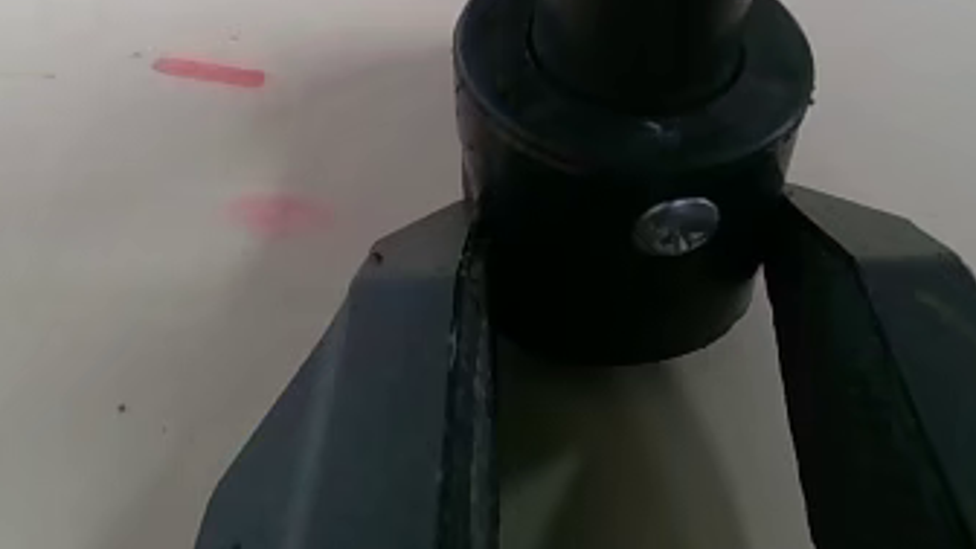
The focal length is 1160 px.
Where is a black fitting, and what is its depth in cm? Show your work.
Position in the image: (620, 219)
Endpoints: (466, 160), (782, 186)
Size in the image = sqrt((782 - 466)**2 + (186 - 160)**2) = 317 px
Actual size ~ 2.3 cm
Depth = focal length * actual size / size in the image = 1160 * 2.3 / 317 = 8.4 cm
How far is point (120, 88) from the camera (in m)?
0.115
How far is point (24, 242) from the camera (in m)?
0.102
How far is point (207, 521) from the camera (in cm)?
6.3
